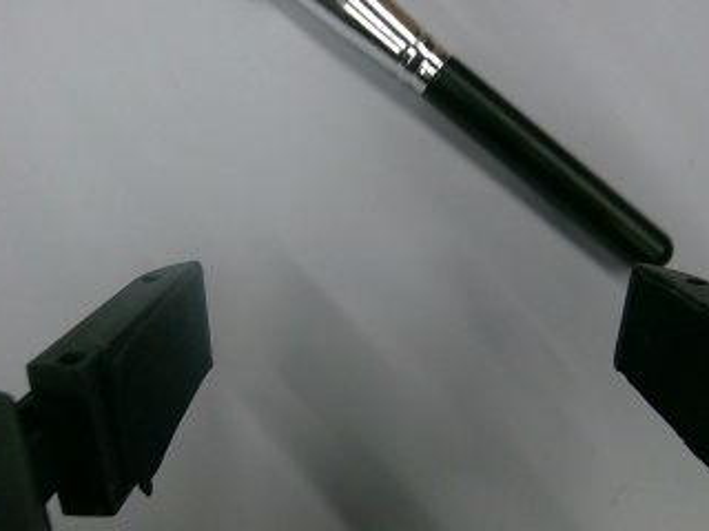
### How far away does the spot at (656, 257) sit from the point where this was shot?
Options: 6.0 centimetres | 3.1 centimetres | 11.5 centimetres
11.5 centimetres

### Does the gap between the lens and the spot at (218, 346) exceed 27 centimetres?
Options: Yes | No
No

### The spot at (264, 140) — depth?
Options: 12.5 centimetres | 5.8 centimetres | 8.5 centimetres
12.5 centimetres

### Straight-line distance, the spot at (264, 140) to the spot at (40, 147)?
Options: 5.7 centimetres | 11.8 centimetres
5.7 centimetres

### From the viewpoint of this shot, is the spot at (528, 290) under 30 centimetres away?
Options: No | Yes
Yes

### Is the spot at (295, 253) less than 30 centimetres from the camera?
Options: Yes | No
Yes

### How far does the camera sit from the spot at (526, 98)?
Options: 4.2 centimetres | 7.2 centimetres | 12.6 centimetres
12.6 centimetres

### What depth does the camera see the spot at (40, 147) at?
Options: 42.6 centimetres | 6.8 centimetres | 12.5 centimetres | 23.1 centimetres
12.5 centimetres

